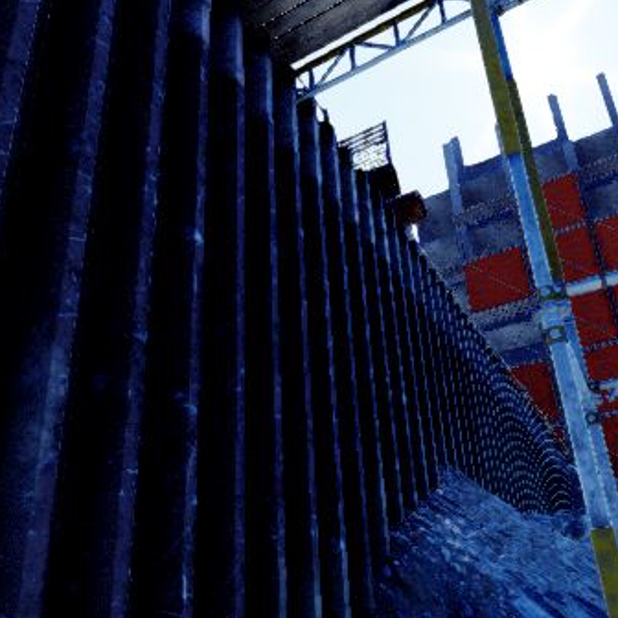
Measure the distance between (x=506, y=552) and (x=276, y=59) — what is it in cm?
618

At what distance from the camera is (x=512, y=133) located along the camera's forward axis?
3.29 meters

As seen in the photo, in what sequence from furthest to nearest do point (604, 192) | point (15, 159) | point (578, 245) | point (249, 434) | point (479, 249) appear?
point (479, 249) > point (604, 192) > point (578, 245) > point (249, 434) > point (15, 159)

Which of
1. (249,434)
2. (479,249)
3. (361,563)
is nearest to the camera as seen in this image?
(249,434)

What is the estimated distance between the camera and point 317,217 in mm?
6550

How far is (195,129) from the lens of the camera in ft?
15.8

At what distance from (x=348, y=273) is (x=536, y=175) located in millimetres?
2770

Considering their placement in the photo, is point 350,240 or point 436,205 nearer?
point 350,240

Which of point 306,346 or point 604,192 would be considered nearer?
point 306,346

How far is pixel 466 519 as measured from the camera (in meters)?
6.95

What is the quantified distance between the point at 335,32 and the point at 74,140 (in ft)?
13.4

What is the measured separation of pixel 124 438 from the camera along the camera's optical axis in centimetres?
313

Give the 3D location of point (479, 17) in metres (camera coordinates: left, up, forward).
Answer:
(-1.03, 1.73, 3.77)

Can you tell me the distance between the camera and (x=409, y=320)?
8832 millimetres

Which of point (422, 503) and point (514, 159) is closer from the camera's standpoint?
point (514, 159)

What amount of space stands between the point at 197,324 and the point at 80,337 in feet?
3.00

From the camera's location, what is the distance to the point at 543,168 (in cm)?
4364

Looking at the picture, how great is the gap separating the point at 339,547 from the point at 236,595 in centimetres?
154

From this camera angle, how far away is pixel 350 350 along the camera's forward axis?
626 centimetres

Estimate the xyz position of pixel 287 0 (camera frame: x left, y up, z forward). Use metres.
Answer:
(0.21, 3.09, 6.43)

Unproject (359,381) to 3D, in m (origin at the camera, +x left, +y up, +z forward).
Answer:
(-0.57, -0.84, 6.49)

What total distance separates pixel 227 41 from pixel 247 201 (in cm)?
162

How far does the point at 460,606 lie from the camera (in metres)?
5.28
